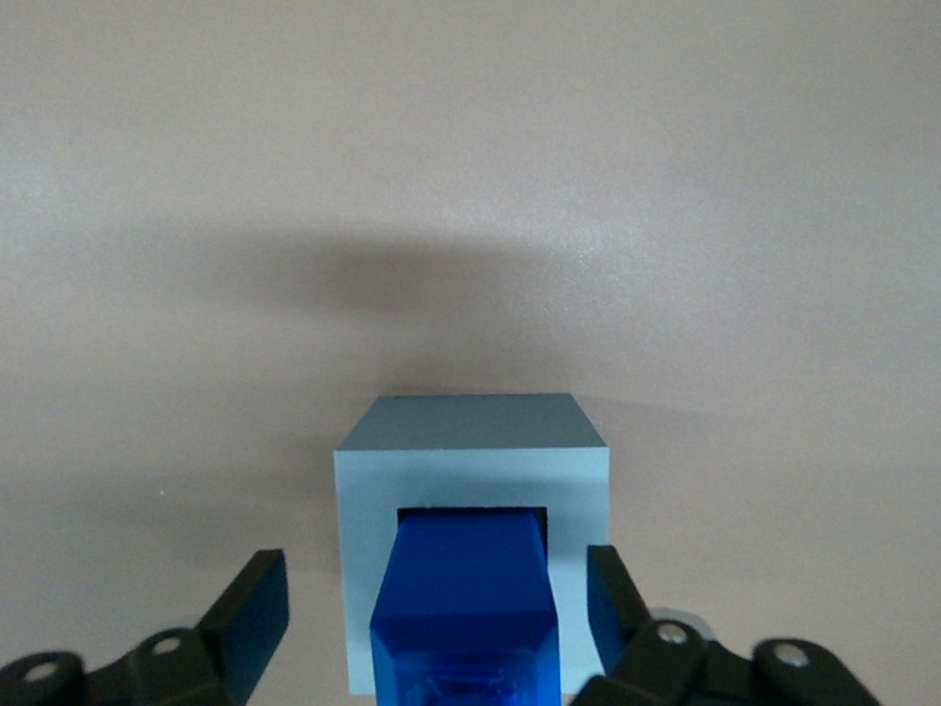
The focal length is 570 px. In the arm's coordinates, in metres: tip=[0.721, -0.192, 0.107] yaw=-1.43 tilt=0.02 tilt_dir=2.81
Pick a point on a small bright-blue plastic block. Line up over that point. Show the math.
Small bright-blue plastic block: pixel (468, 611)
Where the gripper would land: (441, 548)
Error right in the picture ≈ 0.007 m
Error up in the picture ≈ -0.004 m
Picture right, in the arm's axes = (cos(yaw), sin(yaw)) = (cos(-1.43), sin(-1.43)) = (0.140, -0.990)
Picture up, in the arm's axes = (-sin(yaw), cos(yaw)) = (0.990, 0.140)
Move = error right × picture right + error up × picture up = 0.007 × (0.140, -0.990) + (-0.004) × (0.990, 0.140) = (-0.003, -0.007) m
New position = tip + move = (0.721, -0.192) + (-0.003, -0.007) = (0.718, -0.199) m
Length of the move = √((-0.003)² + (-0.007)²) = 0.008 m
Already lined up (within 0.02 m)? 0.008 < 0.02, so yes
